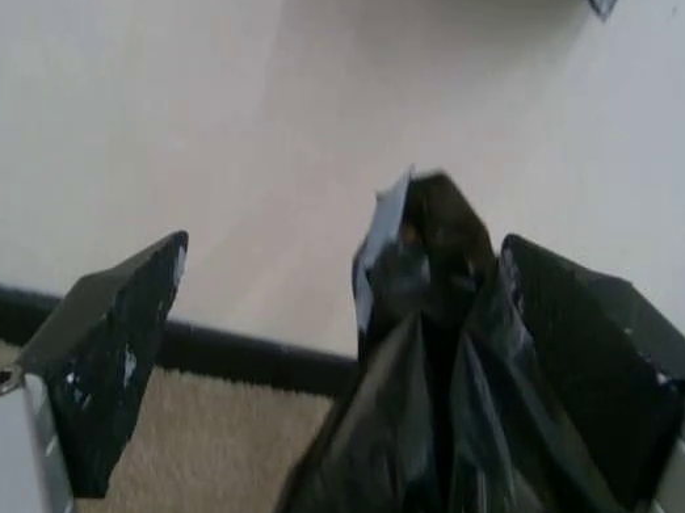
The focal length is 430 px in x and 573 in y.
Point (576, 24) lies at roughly 38.9 cm from the camera.
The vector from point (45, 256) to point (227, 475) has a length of 23.0 cm.
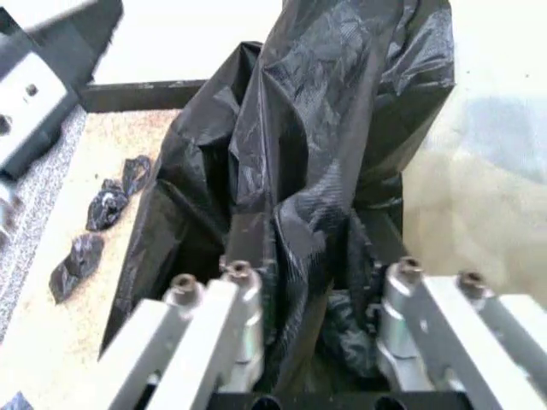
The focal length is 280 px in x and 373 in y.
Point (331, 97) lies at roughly 12.2 cm from the camera.
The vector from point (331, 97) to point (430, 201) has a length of 34.2 cm.
